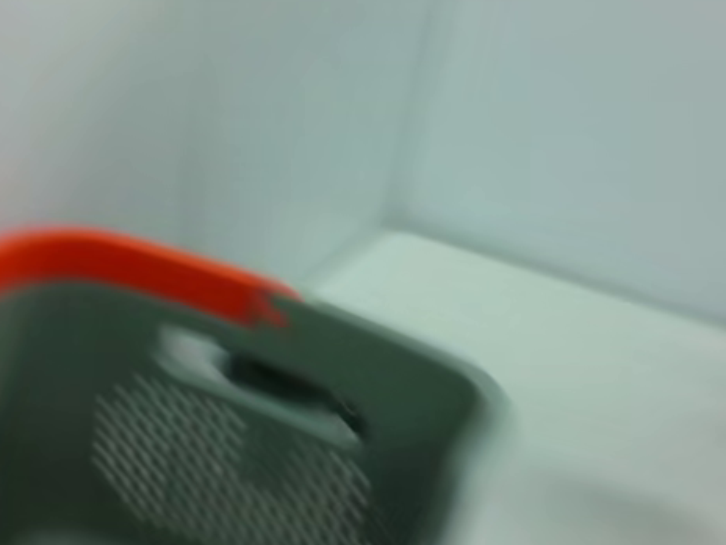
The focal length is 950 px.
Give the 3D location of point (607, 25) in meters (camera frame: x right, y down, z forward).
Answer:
(0.204, -0.206, 0.816)

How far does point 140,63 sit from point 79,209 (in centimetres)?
9.3

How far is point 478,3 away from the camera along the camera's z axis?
0.853 metres

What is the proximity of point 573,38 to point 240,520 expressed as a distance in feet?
1.773

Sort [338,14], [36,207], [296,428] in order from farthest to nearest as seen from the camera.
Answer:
[338,14]
[36,207]
[296,428]

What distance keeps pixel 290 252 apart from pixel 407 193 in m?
0.178

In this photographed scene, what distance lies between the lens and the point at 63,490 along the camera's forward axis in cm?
50.0

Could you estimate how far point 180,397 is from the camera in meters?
0.461

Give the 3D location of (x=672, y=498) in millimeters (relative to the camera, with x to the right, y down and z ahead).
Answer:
(195, 143, 615)

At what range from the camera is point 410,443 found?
406 mm

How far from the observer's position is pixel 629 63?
2.690 feet

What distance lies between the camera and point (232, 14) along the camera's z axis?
63.3 cm

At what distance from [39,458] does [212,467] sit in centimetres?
9.6

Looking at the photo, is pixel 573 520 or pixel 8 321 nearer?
pixel 8 321

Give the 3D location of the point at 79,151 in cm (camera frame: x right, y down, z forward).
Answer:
(-16.1, -6.9, 53.7)

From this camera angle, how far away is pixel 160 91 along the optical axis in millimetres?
588

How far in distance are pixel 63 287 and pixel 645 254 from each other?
22.89 inches

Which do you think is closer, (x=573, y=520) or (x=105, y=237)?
(x=105, y=237)

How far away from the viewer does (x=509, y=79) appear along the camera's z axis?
2.845 ft

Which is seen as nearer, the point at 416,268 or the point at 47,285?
the point at 47,285

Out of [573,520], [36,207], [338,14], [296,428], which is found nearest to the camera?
[296,428]

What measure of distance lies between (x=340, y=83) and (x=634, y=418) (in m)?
0.359

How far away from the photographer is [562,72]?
846mm
